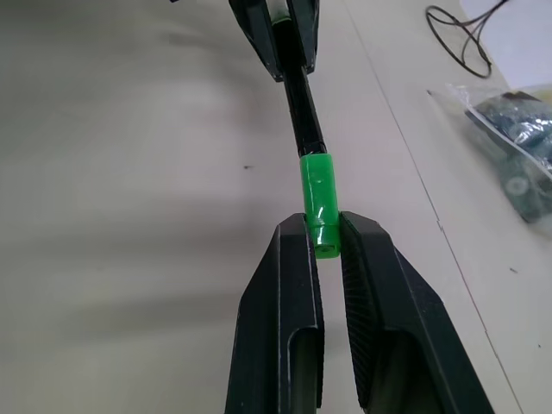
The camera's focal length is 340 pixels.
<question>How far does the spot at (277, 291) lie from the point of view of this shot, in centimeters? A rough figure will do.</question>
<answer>It's about 7 centimeters away.</answer>
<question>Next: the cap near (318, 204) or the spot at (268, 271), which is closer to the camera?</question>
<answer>The spot at (268, 271) is closest.</answer>
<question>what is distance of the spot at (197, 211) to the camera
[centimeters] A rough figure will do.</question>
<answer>That's 19 centimeters.</answer>
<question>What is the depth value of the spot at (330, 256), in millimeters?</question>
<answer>The camera is 100 millimeters from the spot at (330, 256).</answer>
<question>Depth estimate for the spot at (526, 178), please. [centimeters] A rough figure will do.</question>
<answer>Around 37 centimeters.</answer>
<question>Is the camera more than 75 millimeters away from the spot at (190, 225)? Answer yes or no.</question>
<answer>Yes</answer>
